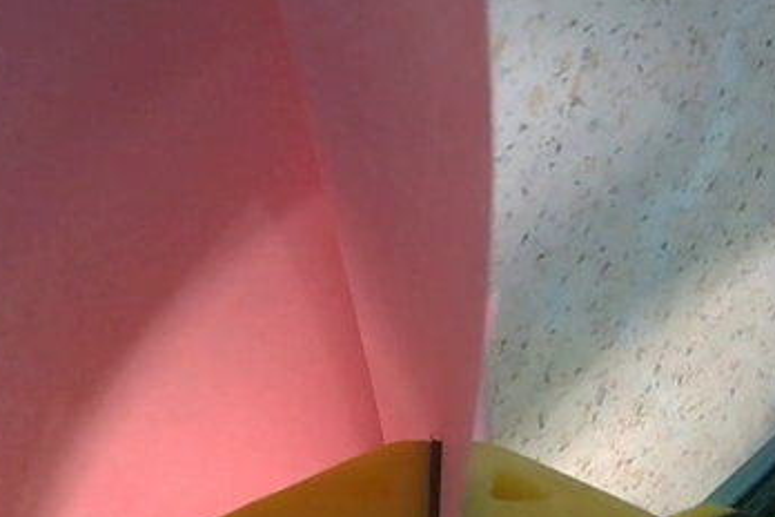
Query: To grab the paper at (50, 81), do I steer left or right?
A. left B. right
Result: A
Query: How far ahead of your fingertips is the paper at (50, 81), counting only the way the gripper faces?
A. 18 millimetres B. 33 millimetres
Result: A
